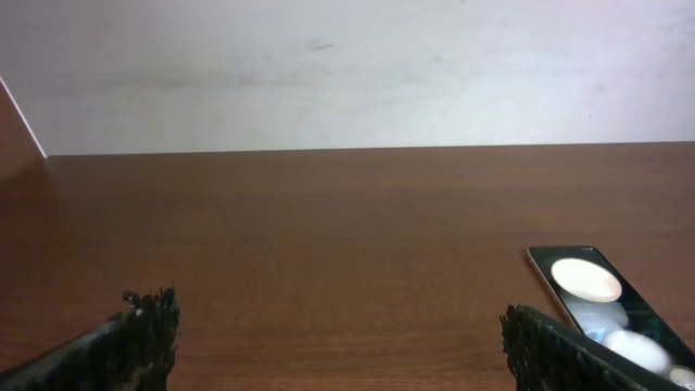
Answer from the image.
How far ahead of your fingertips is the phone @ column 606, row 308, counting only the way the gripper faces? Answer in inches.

6.1 inches or so.

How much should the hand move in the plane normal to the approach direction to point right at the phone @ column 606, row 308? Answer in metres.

It's 0.220 metres to the right and 0.144 metres down.

